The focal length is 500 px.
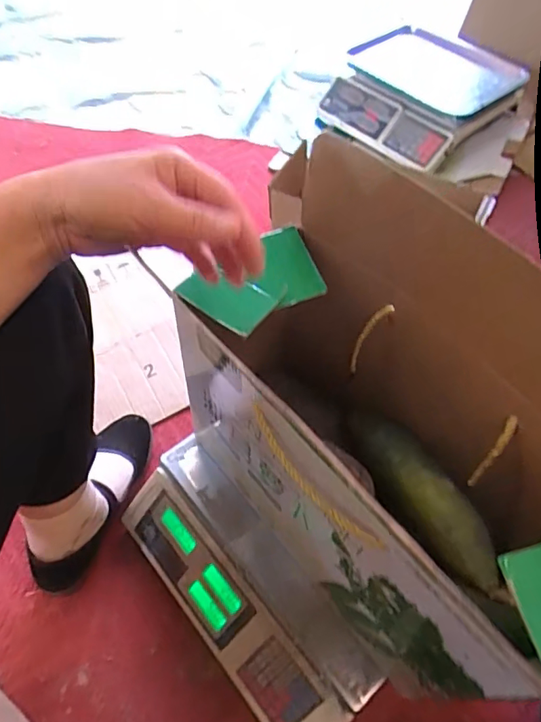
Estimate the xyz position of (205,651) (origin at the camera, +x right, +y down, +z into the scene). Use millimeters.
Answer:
(-77, 341, 583)

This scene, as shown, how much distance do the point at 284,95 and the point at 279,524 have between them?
1.19 meters

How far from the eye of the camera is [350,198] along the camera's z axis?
1.247 ft

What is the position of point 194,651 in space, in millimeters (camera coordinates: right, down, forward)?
(-90, 340, 584)

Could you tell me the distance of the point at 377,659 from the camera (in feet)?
1.59

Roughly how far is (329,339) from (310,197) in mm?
155

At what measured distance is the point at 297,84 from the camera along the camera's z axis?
133.0 cm

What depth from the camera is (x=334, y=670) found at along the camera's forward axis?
490mm

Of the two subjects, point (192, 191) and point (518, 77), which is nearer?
point (192, 191)

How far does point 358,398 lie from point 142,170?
32.8 cm

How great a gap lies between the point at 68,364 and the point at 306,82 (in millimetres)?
1202

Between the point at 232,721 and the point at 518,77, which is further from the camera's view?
the point at 518,77

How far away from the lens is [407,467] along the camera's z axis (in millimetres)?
460

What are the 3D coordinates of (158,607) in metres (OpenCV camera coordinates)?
(-0.138, 0.304, 0.613)

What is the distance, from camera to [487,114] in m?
1.09

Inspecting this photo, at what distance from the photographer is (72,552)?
0.57m

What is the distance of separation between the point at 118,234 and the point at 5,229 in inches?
2.42

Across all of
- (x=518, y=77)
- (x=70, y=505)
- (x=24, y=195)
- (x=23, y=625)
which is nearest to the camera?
(x=24, y=195)

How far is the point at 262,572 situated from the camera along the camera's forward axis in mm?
536

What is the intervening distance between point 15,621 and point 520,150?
127.9 cm

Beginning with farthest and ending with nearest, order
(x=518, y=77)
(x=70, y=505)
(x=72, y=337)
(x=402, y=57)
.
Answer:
1. (x=402, y=57)
2. (x=518, y=77)
3. (x=70, y=505)
4. (x=72, y=337)

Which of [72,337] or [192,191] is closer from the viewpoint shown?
[192,191]

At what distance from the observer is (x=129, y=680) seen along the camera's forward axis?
1.855 ft
